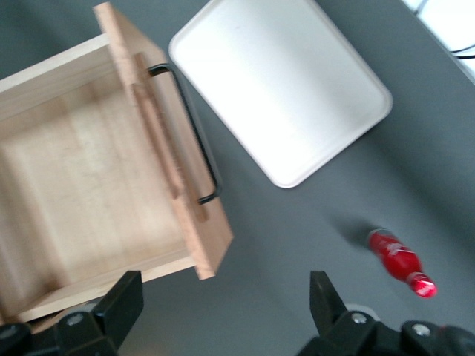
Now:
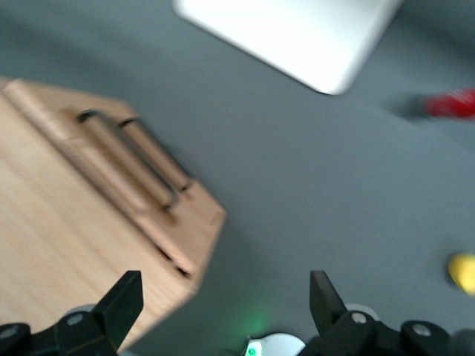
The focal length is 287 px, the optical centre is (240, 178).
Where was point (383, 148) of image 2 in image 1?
[314, 258]
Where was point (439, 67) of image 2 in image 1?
[395, 203]
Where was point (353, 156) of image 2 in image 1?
[283, 254]
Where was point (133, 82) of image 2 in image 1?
hidden
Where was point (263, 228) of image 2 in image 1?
[173, 286]
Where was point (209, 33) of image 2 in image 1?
[188, 84]
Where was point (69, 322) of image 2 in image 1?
on the gripper
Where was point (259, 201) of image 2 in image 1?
hidden
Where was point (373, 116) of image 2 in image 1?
[316, 224]
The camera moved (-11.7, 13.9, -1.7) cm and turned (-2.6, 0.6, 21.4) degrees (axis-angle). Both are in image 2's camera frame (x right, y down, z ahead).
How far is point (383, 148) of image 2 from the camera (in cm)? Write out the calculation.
Match in image 1: (314, 258)
Lens distortion: small
Corrected for the turn = (314, 258) rotated by (2.6, -0.6, -21.4) degrees = (332, 213)
Shift in y = 213 − 148 = 65 px
Pixels from centre = 213 − 178 = 35 px
Depth = (focal length × move down − pixels from centre × move ahead) ÷ shift = (287 × 13.9 − 35 × (-1.7)) ÷ 65 = (3989.3 − (-59.5)) ÷ 65 = 4048.8 ÷ 65 = 62.3 cm
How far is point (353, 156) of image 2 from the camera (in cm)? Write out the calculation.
Match in image 1: (283, 254)
Lens distortion: small
Corrected for the turn = (283, 254) rotated by (2.6, -0.6, -21.4) degrees = (302, 220)
Shift in y = 220 − 156 = 64 px
Pixels from centre = 220 − 178 = 42 px
Depth = (focal length × move down − pixels from centre × move ahead) ÷ shift = (287 × 13.9 − 42 × (-1.7)) ÷ 64 = (3989.3 − (-71.4)) ÷ 64 = 4060.7 ÷ 64 = 63.4 cm
